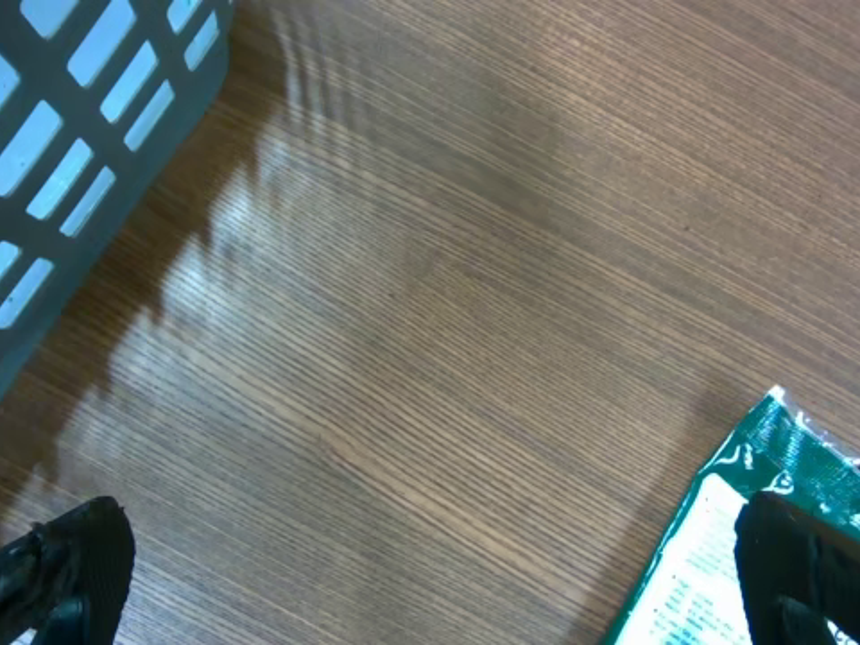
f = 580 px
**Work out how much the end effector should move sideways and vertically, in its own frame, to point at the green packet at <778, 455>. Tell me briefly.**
Shift 14.8 cm right and 8.8 cm down.

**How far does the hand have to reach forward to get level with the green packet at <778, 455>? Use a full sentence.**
Along where the gripper points, the separation between its tips and the green packet at <778, 455> is 12.8 cm.

